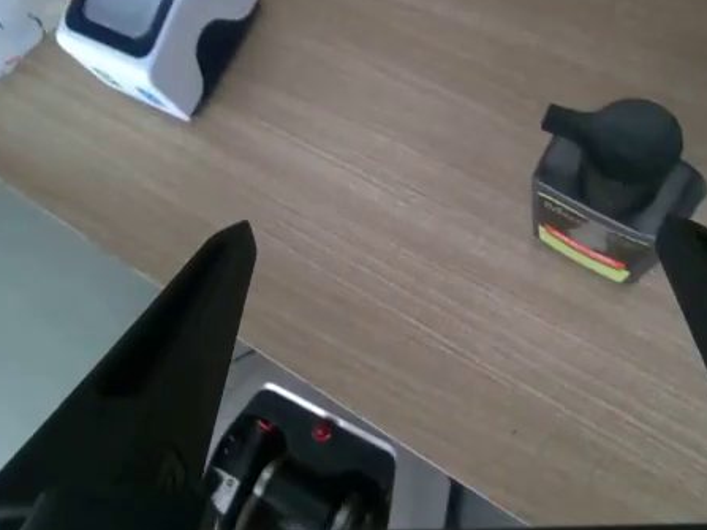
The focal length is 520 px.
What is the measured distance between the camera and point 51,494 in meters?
0.065

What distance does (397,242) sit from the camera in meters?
0.333

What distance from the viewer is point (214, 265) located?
10.8 centimetres

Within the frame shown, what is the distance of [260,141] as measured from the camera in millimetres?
382

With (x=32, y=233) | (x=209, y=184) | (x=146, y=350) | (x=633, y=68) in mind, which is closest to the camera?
(x=146, y=350)

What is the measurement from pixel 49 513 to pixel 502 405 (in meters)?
0.268

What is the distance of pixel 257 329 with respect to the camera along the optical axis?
35.4 centimetres

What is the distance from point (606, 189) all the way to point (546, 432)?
0.162 meters

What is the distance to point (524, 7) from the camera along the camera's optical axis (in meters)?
0.342

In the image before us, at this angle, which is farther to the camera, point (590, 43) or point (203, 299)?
point (590, 43)

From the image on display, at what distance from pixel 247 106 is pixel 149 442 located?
350 mm

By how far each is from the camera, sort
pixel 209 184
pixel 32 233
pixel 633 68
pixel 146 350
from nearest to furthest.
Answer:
pixel 146 350 < pixel 633 68 < pixel 209 184 < pixel 32 233

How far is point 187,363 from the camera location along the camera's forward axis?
9.0 cm

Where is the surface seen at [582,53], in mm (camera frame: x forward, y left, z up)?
(322, -150, 139)

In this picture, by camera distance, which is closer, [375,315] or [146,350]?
[146,350]

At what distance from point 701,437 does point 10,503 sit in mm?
309

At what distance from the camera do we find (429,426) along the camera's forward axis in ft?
1.005

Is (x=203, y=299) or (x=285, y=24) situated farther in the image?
(x=285, y=24)

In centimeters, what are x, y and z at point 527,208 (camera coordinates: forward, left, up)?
(31.1, -10.9, 3.5)

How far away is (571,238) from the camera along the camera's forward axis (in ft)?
0.814

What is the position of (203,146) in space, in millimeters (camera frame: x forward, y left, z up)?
(396, 110, 88)

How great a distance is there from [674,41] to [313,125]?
244mm
